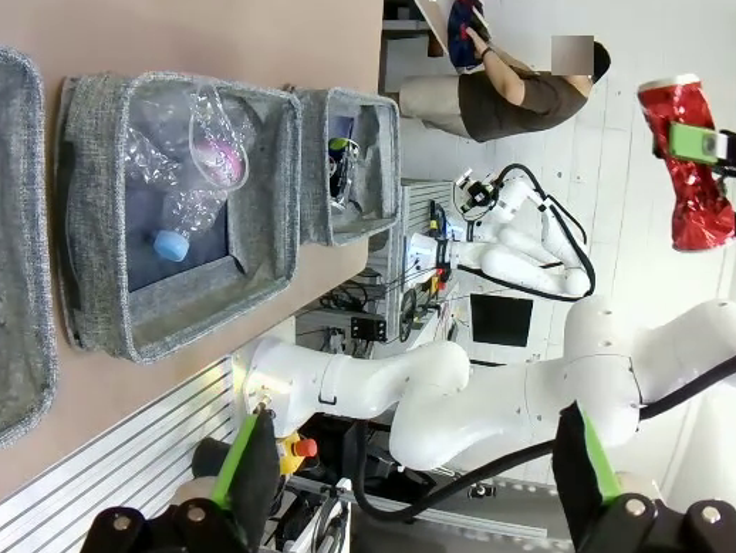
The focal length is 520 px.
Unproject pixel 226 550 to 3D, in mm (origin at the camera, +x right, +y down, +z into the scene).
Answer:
(-27, 52, 86)

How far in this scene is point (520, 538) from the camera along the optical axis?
3.271 metres

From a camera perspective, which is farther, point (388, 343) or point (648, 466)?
point (648, 466)

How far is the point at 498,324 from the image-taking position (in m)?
2.984

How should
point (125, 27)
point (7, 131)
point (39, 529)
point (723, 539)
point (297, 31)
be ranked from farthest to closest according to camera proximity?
point (297, 31) > point (39, 529) > point (125, 27) > point (7, 131) > point (723, 539)

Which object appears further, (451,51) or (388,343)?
(451,51)

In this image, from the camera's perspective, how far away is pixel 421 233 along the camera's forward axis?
7.016 feet

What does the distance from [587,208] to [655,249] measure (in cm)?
55.9

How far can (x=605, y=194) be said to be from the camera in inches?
127.03

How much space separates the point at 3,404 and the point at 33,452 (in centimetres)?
9.6

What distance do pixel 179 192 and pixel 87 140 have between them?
17.5 cm

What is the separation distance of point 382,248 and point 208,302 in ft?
5.044

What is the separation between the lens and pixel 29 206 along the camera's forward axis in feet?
0.833

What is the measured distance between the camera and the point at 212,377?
33.42 inches

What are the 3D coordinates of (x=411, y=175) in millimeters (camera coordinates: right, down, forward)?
(315, -741, 3736)

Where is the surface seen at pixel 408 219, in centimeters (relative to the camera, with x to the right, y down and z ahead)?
(15.7, -22.1, 199.3)

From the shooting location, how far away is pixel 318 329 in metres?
2.222

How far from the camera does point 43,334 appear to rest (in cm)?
27.3

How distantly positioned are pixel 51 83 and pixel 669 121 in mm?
453

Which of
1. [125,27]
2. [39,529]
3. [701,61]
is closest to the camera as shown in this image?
[125,27]

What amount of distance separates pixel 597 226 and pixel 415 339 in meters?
1.796

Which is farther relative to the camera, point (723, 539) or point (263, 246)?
point (263, 246)

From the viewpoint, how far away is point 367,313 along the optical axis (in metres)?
2.138
